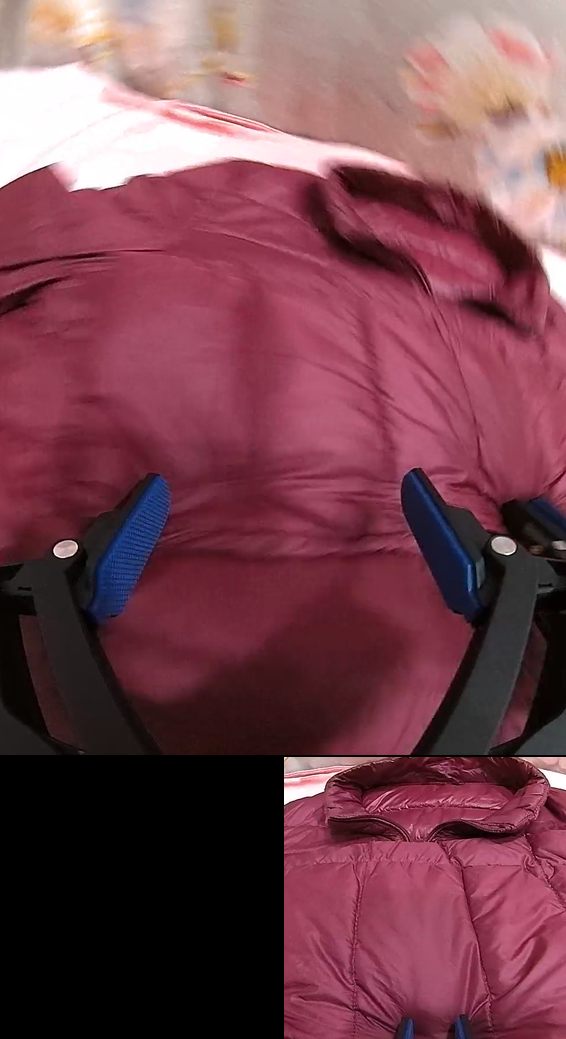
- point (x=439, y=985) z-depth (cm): 12.0
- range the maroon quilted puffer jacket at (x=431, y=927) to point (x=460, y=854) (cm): 6.9
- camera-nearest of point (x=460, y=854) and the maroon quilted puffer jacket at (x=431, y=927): maroon quilted puffer jacket at (x=431, y=927)
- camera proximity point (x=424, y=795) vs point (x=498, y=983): point (x=498, y=983)
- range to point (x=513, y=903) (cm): 14.9
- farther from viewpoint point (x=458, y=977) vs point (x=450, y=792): point (x=450, y=792)
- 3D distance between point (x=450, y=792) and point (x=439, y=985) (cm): 22.7
